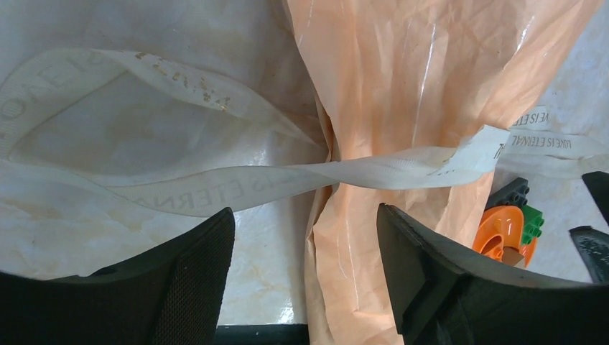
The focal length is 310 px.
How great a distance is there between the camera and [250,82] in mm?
160

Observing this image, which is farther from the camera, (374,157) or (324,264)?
(324,264)

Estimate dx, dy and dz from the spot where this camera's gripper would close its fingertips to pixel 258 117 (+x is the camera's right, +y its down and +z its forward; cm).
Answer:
(-2.8, -4.9, 1.7)

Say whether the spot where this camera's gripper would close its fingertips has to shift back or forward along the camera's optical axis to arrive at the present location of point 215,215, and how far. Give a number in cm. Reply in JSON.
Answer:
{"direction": "back", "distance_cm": 2.0}

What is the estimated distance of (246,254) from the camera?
0.20 metres

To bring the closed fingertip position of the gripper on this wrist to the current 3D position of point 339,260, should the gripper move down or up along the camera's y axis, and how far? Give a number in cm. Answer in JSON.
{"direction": "down", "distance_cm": 3.6}

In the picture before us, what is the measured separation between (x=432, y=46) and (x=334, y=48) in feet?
0.16

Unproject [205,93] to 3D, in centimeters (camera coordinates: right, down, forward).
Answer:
(-5.0, -3.8, 14.7)

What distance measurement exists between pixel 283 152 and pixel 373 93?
0.201ft

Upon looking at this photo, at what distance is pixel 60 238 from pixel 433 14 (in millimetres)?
201

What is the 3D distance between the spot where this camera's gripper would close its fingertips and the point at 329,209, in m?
0.02

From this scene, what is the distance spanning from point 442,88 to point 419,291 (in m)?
0.10

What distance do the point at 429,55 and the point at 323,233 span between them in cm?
10.6

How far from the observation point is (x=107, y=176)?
14.6 centimetres

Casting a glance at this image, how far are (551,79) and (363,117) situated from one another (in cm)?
11.2

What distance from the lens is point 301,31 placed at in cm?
11.3

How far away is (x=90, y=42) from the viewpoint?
0.12m

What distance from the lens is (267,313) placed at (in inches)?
9.14

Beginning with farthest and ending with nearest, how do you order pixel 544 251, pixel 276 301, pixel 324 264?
pixel 544 251 > pixel 276 301 > pixel 324 264

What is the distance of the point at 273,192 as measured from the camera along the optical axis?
179 mm

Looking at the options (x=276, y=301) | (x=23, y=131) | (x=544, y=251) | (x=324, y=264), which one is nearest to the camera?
(x=23, y=131)

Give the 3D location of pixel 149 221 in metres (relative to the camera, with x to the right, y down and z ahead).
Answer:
(-0.085, 0.026, 0.164)

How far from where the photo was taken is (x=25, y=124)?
4.89 inches

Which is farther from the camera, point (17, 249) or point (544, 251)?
point (544, 251)

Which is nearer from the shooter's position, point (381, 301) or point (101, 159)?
point (101, 159)

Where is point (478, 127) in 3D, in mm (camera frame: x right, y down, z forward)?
(81, -21, 148)

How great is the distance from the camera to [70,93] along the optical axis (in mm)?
127
